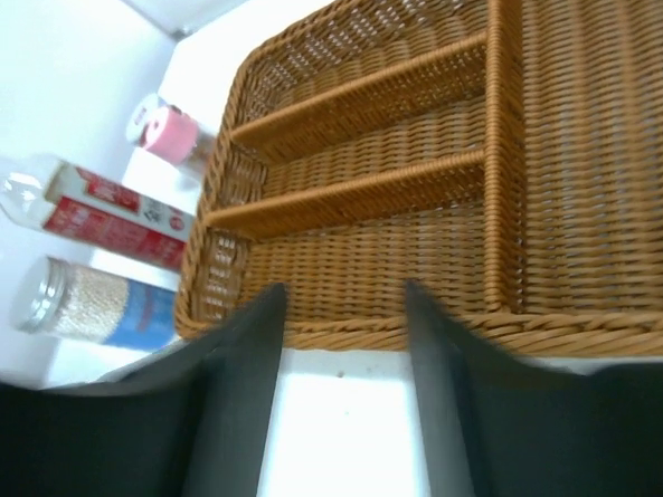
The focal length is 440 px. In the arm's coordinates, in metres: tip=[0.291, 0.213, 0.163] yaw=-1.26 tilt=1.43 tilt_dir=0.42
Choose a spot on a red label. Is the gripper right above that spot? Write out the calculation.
Red label: pixel (75, 220)
Where the gripper would land: (499, 362)
Error right in the picture ≈ -0.291 m
Error up in the picture ≈ 0.138 m
Picture right, in the arm's axes = (cos(yaw), sin(yaw)) = (cos(-1.26), sin(-1.26)) = (0.306, -0.952)
Picture up, in the arm's axes = (-sin(yaw), cos(yaw)) = (0.952, 0.306)
Move = error right × picture right + error up × picture up = -0.291 × (0.306, -0.952) + 0.138 × (0.952, 0.306) = (0.042, 0.319) m
New position = tip + move = (0.291, 0.213) + (0.042, 0.319) = (0.333, 0.532) m
Distance to move = √(0.042² + 0.319²) = 0.322 m
Lined up (within 0.02 m)? 0.322 ≥ 0.02, so no
